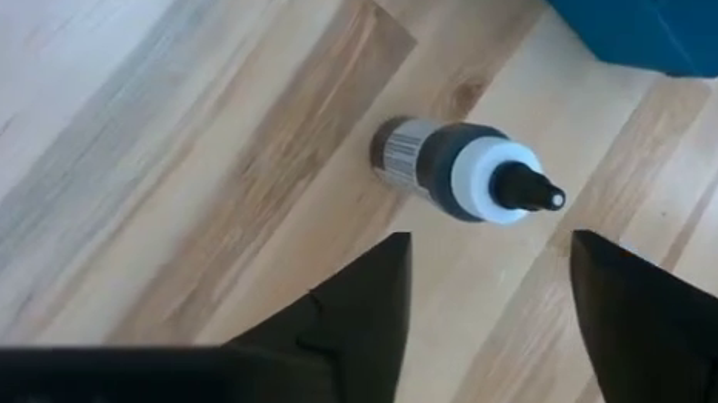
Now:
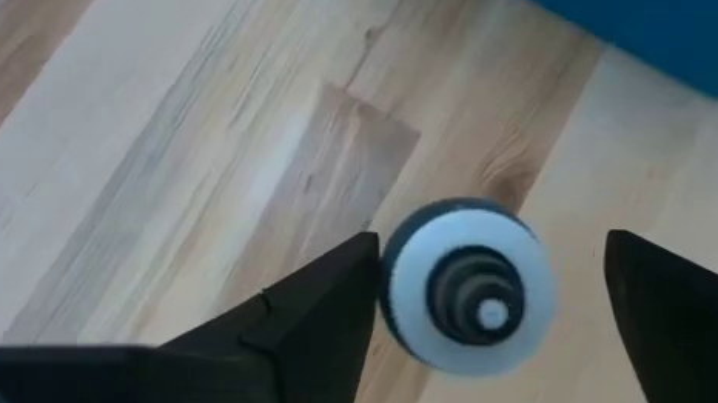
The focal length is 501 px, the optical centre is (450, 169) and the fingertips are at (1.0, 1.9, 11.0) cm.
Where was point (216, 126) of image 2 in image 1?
out of view
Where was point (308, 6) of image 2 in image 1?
out of view
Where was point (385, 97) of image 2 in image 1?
[396, 6]
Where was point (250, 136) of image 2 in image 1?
[287, 10]
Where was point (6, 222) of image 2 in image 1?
[44, 44]
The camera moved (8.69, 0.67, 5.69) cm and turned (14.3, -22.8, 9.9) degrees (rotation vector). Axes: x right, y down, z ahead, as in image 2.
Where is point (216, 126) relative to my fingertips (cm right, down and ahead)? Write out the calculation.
Same point in image 1: out of view, so can't triangulate
Estimated depth ≈ 18.0 cm
Right of the camera = (x − centre x) × depth ÷ focal length = (216 − 450) × 18.0 ÷ 501 = -8.4 cm
Down from the camera = (y − centre y) × depth ÷ focal length = (126 − 169) × 18.0 ÷ 501 = -1.5 cm
Offset = (right, down, depth) − fingertips = (-8.4, -1.5, 18.0) − (1.0, 1.9, 11.0) = (-9.4, -3.4, 7.0) cm
Would the fingertips close on that exact spot? no
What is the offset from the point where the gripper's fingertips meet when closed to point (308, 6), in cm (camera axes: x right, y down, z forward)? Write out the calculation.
Same point in image 1: out of view, so can't triangulate
Estimated depth ≈ 18.8 cm
Right of the camera = (x − centre x) × depth ÷ focal length = (308 − 450) × 18.8 ÷ 501 = -5.3 cm
Down from the camera = (y − centre y) × depth ÷ focal length = (6 − 169) × 18.8 ÷ 501 = -6.1 cm
Offset = (right, down, depth) − fingertips = (-5.3, -6.1, 18.8) − (1.0, 1.9, 11.0) = (-6.3, -8.0, 7.8) cm
Would the fingertips close on that exact spot? no
